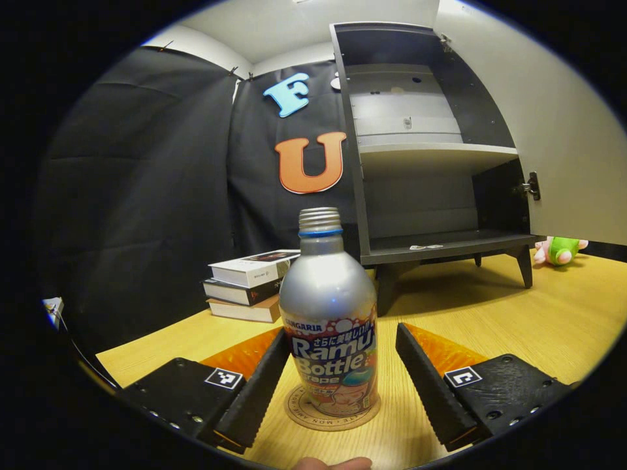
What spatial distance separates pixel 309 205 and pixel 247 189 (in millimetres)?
292

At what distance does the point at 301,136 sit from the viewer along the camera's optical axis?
81.3cm

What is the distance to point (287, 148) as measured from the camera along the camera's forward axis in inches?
32.38

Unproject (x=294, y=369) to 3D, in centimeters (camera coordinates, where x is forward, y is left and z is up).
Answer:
(21.4, 3.3, -19.2)

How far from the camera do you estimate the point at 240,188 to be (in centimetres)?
85.3

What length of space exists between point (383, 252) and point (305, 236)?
22.6 centimetres

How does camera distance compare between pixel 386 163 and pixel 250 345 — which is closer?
pixel 250 345

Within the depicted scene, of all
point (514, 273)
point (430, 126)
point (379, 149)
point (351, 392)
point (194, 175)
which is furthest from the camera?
point (194, 175)

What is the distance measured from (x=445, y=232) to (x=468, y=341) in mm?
358

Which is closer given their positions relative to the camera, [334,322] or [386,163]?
[334,322]

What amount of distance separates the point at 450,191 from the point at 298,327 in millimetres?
571

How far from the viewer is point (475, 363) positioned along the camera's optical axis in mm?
65

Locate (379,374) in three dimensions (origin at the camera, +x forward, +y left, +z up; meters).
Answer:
(0.183, -0.069, -0.185)

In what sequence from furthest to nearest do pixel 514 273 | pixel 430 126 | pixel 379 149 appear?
pixel 430 126 → pixel 514 273 → pixel 379 149

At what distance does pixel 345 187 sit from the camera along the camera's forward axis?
0.749 m

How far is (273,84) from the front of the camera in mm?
851

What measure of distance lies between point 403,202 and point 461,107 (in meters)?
0.411

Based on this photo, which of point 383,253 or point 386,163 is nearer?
point 383,253

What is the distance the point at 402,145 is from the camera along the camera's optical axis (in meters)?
0.279

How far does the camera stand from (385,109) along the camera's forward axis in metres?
0.531

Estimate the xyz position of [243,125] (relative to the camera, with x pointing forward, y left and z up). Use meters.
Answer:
(0.843, 0.358, 0.590)

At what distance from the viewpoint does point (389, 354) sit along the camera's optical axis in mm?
219

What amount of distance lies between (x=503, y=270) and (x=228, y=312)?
2.271 ft
